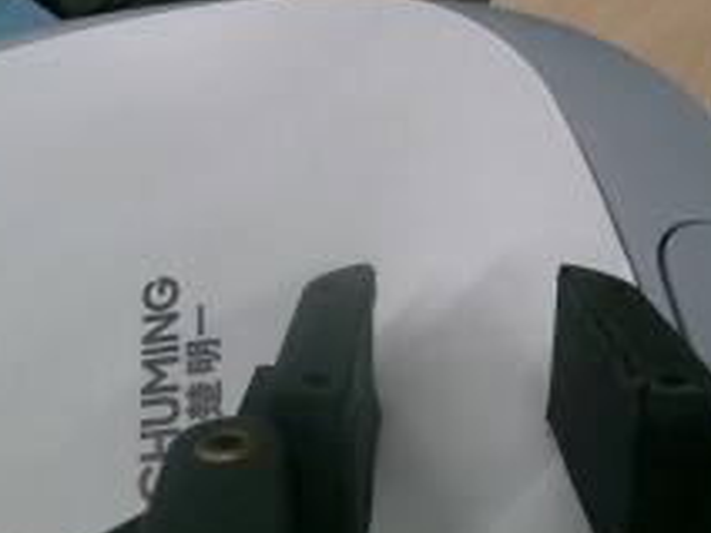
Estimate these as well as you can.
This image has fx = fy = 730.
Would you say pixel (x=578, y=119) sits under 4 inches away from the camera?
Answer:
Nope.
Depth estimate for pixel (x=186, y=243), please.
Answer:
Around 4.2 inches.
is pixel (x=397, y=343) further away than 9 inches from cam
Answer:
Nope.
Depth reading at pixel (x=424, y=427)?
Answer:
Around 3.6 inches.
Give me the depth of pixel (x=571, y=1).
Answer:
Around 19.5 inches.
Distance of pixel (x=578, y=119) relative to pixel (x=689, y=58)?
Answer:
Around 15.7 inches.
